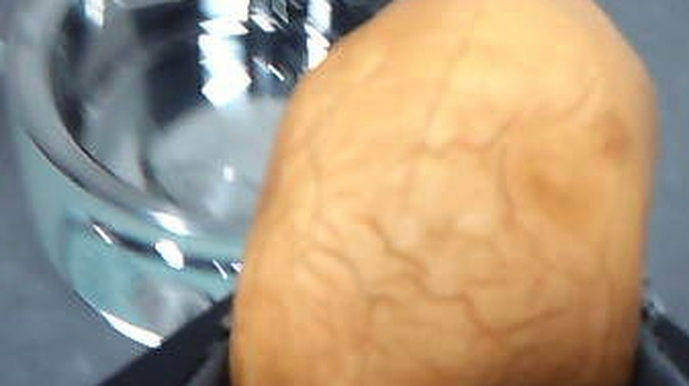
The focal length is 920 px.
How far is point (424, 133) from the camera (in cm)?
9.9
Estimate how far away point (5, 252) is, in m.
0.512
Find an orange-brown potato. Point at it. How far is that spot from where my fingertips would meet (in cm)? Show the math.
Where the fingertips would meet: at (449, 360), depth ≈ 12.3 cm
Orange-brown potato: at (432, 346), depth ≈ 9.2 cm
Forward = object depth − fingertip depth = 9.2 − 12.3 = -3.1 cm
Right of the fingertips ≈ -0.2 cm
Down from the fingertips ≈ -0.9 cm
Distance = √(forward² + right² + down²) = √((-3.1)² + (-0.2)² + (-0.9)²) = 3.2 cm
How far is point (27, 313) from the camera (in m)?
0.493
